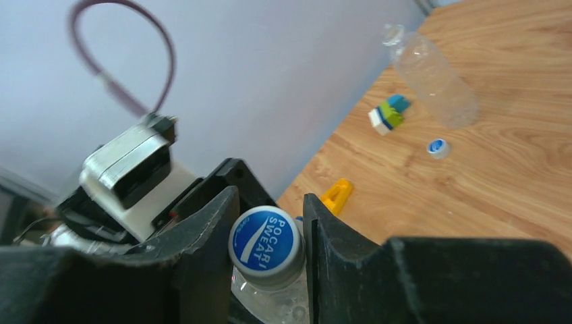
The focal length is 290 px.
The span of the blue-and-white cap at column 265, row 241 from edge to edge is 27 mm.
The vector from the blue-and-white cap at column 265, row 241 to the bottle at column 446, row 94 has a length of 429 mm.
